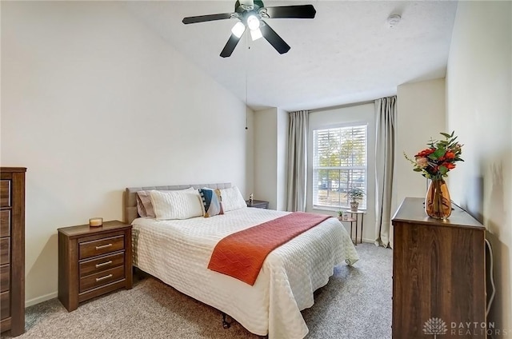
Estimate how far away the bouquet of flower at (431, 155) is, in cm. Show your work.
Endpoints: (414, 171), (462, 144)
Physical span ≈ 33.1 cm
Span in pixels = √((462 - 414)² + (171 - 144)²) = 55 px
Focal length ≈ 240 px
Depth = focal length × physical span / span in pixels = 240 × 33.1 / 55 = 144.4 cm
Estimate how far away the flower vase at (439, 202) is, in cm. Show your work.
Endpoints: (436, 179), (438, 219)
Physical span ≈ 23.8 cm
Span in pixels = √((438 - 436)² + (219 - 179)²) = 40 px
Depth = focal length × physical span / span in pixels = 240 × 23.8 / 40 = 142.8 cm
